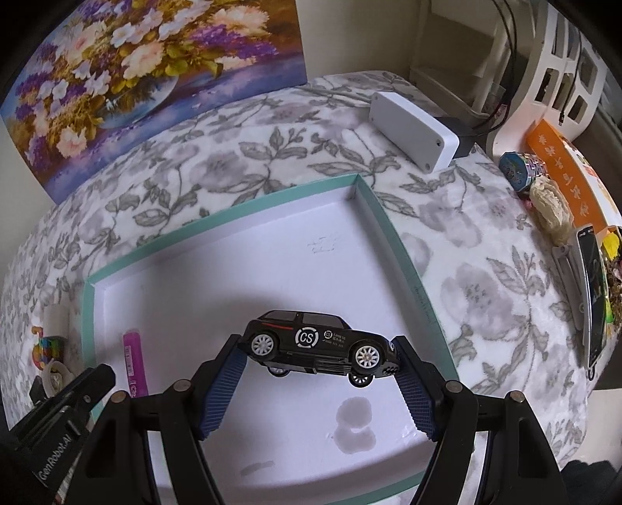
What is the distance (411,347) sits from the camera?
96 millimetres

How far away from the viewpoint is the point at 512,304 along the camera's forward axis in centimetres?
16.2

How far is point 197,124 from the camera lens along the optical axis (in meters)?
0.279

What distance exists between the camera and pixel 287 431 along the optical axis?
5.47 inches

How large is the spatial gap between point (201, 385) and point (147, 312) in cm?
15.2

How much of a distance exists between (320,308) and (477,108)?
16.20 inches

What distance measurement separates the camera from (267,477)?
125 millimetres

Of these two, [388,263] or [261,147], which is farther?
[261,147]

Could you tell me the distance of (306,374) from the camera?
154mm

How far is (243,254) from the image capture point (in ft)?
0.621

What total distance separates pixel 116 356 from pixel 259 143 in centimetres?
27.5

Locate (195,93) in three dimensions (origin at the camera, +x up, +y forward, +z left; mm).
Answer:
(282, 259, 187)

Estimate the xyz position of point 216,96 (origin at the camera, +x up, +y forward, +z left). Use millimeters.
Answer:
(280, 278, 156)

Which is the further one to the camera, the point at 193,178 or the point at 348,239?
the point at 193,178

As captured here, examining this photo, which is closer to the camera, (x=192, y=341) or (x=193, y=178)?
(x=192, y=341)

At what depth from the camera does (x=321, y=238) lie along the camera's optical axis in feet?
0.627

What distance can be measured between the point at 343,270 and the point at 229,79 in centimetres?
34.3

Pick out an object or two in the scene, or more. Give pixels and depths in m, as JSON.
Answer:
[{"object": "black toy car", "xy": [315, 341], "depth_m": 0.094}, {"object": "white box", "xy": [411, 131], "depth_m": 0.202}]
